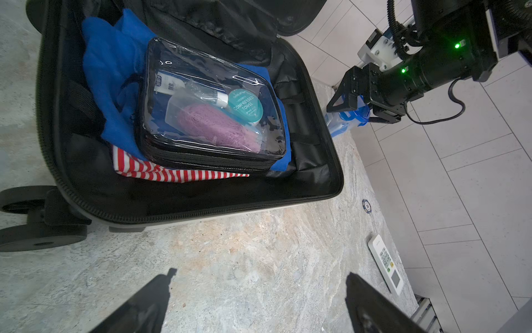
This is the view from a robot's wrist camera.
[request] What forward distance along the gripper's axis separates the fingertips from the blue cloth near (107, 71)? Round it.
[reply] ~15 centimeters.
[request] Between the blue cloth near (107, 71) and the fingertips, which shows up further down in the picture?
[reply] The fingertips.
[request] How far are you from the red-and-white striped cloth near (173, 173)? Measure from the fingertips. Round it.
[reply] ~17 centimeters.
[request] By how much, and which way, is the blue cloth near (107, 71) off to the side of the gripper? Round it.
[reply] Left: 15 centimeters.
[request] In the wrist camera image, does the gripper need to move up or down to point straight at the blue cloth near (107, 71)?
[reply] Up.
